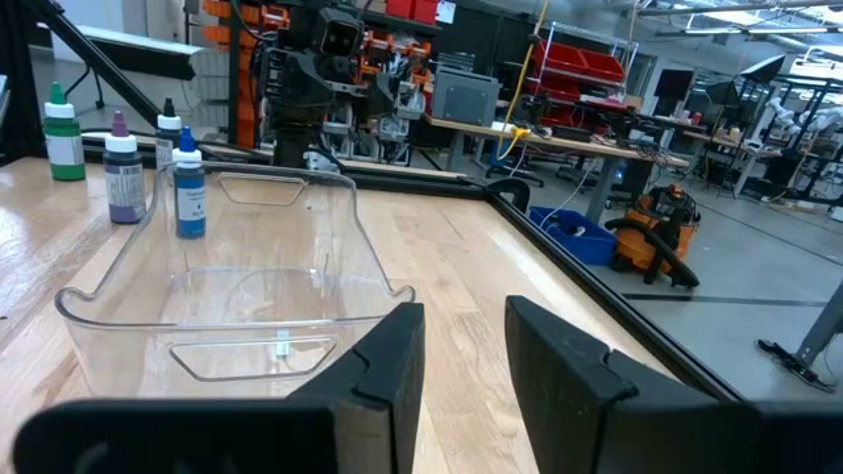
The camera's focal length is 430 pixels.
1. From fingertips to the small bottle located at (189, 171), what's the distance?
16.8 in
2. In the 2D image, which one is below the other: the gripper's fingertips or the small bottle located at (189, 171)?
the gripper's fingertips
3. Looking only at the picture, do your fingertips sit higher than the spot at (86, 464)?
yes
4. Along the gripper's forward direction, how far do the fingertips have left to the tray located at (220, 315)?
8.4 in
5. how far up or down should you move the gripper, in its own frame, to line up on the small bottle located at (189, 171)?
down: 1.3 in
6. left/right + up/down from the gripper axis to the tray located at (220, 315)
left: 7.1 in, down: 5.1 in
